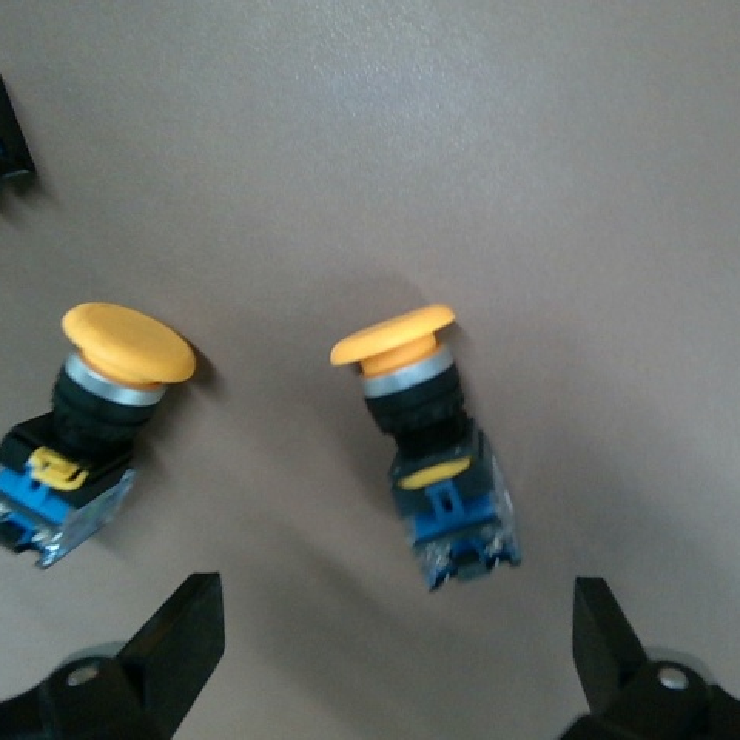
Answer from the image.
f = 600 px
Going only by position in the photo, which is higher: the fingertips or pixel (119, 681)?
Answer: The fingertips are higher in the photo.
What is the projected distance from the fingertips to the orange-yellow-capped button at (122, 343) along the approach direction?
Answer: Looks like 0.6in.
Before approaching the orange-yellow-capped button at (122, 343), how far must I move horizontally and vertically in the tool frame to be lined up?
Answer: You'd move 3.2in left and 2.6in up.
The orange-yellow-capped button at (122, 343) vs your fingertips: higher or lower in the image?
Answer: In the image, the orange-yellow-capped button at (122, 343) appears higher than the fingertips.
